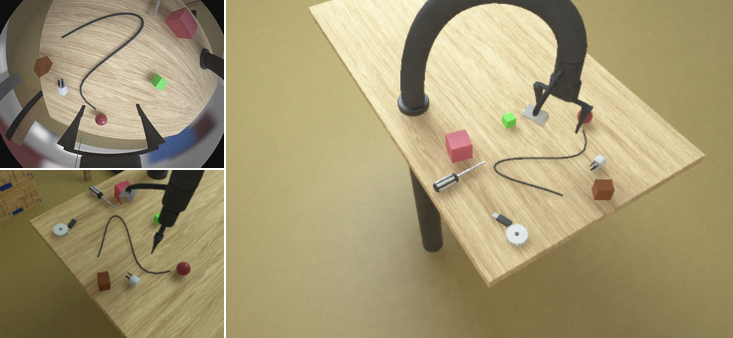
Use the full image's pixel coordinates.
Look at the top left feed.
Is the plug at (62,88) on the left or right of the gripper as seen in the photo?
Confirmed: left.

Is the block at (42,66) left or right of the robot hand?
Pretty sure it's left.

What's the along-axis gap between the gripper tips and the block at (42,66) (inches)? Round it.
About 1 in, forward only.

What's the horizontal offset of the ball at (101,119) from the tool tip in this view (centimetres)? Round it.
3 cm to the left, more or less.

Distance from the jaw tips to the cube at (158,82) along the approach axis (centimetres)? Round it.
About 3 cm, forward only.

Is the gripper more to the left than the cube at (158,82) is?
yes

